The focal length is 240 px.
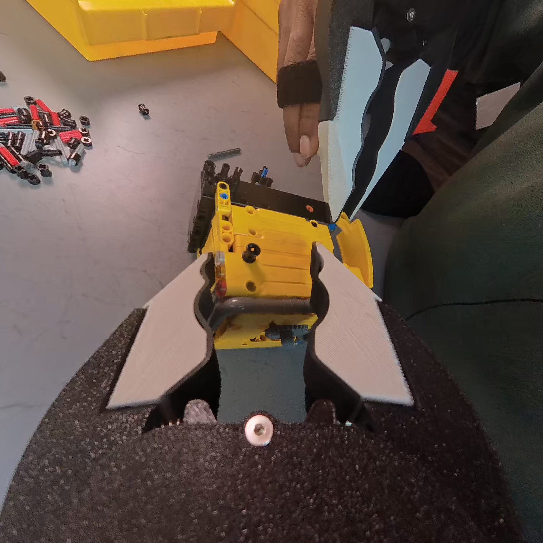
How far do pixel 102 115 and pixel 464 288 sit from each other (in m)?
0.372

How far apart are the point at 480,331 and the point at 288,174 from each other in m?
0.248

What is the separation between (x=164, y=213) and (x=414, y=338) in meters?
0.215

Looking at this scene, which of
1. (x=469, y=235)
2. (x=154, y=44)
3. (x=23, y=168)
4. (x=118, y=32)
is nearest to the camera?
(x=23, y=168)

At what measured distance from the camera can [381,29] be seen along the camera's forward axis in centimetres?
13.8

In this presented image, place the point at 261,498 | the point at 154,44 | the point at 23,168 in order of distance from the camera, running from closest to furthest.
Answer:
the point at 261,498 → the point at 23,168 → the point at 154,44

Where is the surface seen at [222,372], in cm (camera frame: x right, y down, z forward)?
(-3.8, 7.8, 18.4)

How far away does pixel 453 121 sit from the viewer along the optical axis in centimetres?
272.4

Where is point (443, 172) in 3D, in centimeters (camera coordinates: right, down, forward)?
(151.3, -87.5, 219.8)

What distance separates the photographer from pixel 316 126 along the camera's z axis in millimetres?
165

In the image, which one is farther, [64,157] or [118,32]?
[118,32]

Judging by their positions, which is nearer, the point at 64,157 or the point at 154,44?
the point at 64,157

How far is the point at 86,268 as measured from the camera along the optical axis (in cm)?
17.6

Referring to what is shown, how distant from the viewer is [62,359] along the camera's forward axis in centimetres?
15.0

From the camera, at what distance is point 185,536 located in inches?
1.48

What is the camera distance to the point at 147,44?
280mm

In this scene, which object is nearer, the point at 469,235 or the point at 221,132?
the point at 469,235

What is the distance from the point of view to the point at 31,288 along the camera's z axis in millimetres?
159

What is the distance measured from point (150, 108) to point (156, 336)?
286 millimetres

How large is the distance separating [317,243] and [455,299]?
0.165 metres

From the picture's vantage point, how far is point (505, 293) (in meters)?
0.186

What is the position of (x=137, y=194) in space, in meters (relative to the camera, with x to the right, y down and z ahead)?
(-0.121, -0.069, 0.216)

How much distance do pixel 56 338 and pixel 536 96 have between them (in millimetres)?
446
